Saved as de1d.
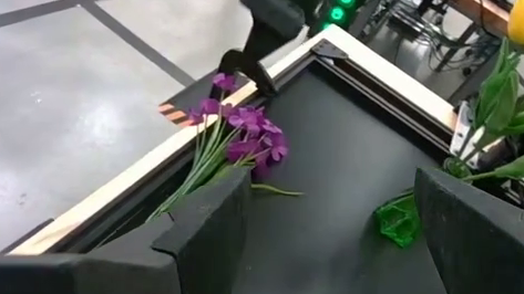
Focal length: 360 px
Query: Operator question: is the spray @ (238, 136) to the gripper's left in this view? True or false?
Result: True
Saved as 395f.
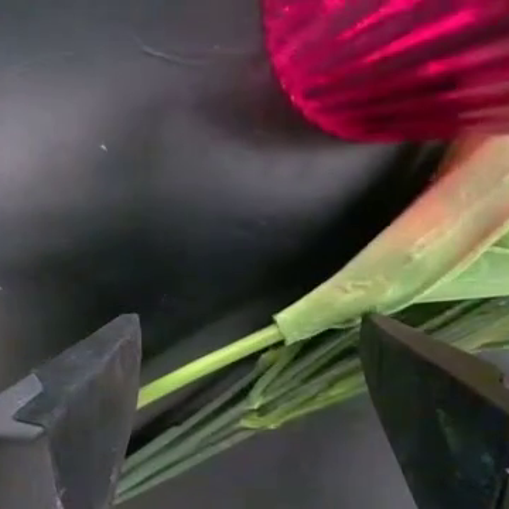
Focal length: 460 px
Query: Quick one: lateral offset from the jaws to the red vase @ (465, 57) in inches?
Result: Right: 1.1 inches
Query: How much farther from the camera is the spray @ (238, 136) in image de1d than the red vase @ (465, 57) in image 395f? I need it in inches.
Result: 13.8 inches
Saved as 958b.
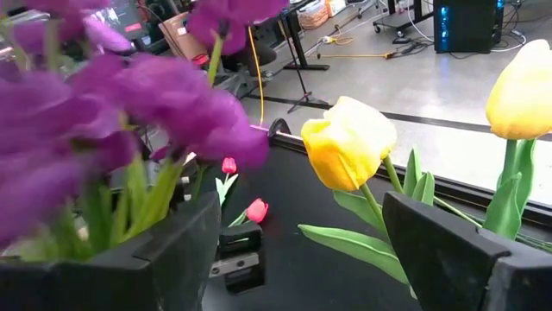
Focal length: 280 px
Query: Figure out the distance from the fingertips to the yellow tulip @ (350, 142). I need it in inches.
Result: 1.6 inches
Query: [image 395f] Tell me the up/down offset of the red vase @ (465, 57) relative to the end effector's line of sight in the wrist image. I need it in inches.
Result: Up: 2.3 inches
